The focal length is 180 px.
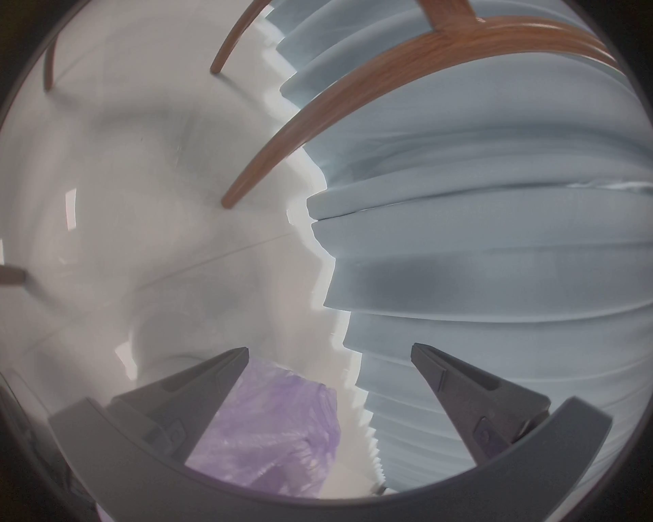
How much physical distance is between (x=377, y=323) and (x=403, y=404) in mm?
403

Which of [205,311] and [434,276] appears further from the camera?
[434,276]

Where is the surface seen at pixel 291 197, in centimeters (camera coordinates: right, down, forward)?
(-8.8, -16.1, 42.9)

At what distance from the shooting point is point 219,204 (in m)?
0.29

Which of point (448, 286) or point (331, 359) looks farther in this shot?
point (331, 359)

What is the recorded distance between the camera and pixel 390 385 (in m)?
0.50

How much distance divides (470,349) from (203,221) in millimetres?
628

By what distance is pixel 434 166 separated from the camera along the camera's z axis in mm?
230

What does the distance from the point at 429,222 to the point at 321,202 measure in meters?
0.23

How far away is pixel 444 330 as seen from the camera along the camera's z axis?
37.3cm

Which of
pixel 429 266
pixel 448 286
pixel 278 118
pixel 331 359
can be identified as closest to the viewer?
pixel 448 286

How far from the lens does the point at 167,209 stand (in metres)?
0.22

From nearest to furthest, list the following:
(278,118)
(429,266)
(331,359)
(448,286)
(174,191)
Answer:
(174,191), (448,286), (429,266), (278,118), (331,359)

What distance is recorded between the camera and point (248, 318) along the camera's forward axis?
13.24 inches

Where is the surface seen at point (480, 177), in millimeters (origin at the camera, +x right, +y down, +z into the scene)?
(228, -123, 192)

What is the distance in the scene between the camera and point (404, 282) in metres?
0.36

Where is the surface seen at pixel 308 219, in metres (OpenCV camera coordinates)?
(-0.048, -0.114, 0.472)

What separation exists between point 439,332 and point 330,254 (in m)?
0.36

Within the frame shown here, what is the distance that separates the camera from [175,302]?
0.766ft

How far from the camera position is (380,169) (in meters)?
0.38

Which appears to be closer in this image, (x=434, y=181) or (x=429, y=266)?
(x=434, y=181)

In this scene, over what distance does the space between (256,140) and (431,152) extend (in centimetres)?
39.0

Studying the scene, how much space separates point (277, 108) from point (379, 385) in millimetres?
925
